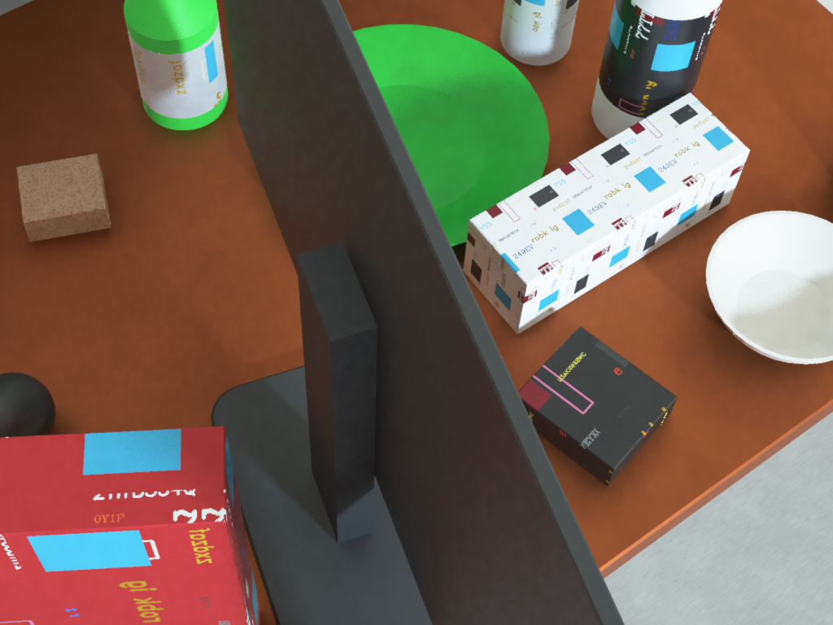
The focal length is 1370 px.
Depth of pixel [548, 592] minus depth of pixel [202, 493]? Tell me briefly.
Close to -0.133 m.

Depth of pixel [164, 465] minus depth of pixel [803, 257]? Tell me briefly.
Close to -0.387 m.

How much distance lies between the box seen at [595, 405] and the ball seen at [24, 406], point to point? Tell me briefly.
The distance is about 0.386 m.

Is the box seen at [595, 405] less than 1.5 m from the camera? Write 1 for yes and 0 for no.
1

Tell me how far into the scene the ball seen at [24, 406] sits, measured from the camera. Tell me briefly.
0.912 m, roughly.

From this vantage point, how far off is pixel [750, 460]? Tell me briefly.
It's roughly 0.969 m from the lens.

